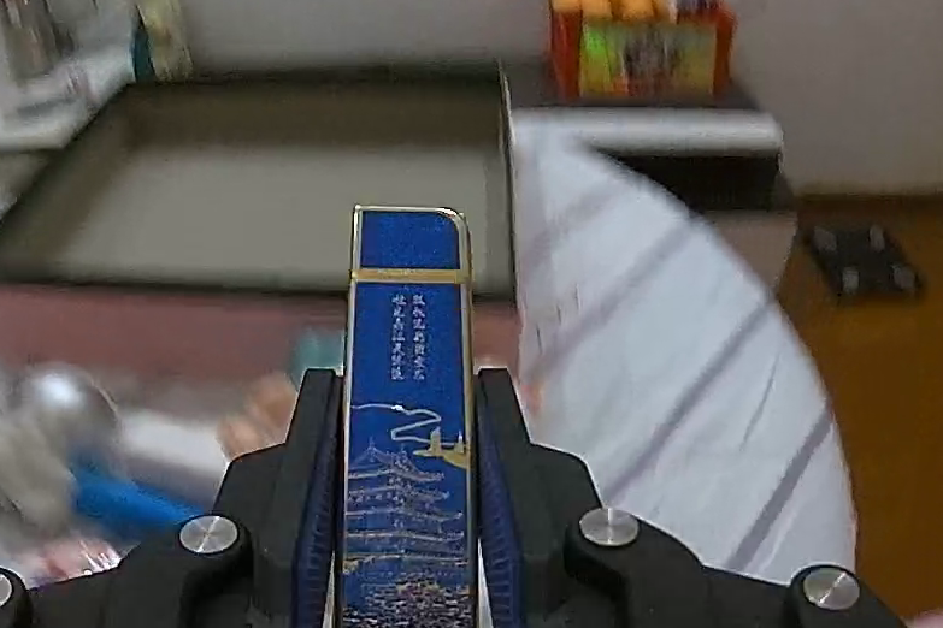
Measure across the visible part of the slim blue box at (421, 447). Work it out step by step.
Physical size ≈ 1.7 cm
Opposite edges: (346, 447), (471, 447)
Size in pixels = 471 - 346 = 125 px
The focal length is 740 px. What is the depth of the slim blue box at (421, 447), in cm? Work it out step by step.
Depth = focal length · physical size / size in pixels = 740 · 1.7 / 125 = 10.1 cm
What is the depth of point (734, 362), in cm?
32.4
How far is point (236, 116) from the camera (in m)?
0.520
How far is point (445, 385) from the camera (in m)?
0.106
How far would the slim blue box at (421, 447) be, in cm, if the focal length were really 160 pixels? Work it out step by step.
Depth = focal length · physical size / size in pixels = 160 · 1.7 / 125 = 2.2 cm
